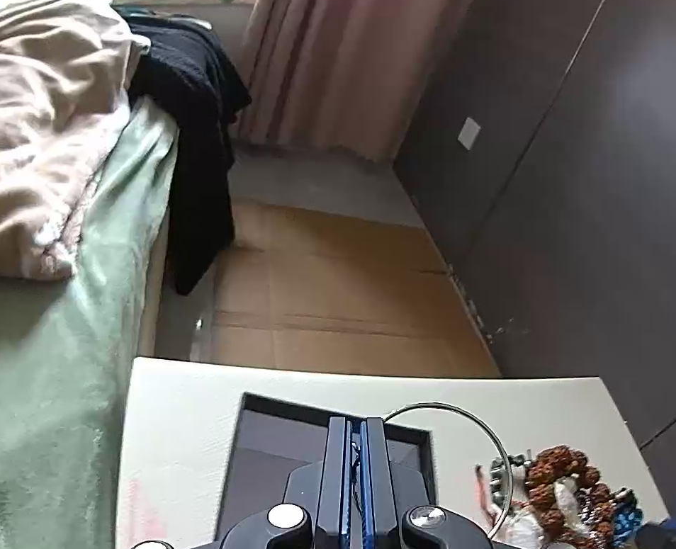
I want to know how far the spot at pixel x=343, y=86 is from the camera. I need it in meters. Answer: 1.445 m
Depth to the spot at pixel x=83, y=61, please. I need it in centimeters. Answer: 46.3 cm
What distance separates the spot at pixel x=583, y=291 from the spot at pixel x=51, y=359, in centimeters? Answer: 90.6 cm
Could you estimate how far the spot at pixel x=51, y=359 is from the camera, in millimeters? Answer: 240 mm
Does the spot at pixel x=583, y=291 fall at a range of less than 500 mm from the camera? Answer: no
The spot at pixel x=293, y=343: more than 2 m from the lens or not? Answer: no
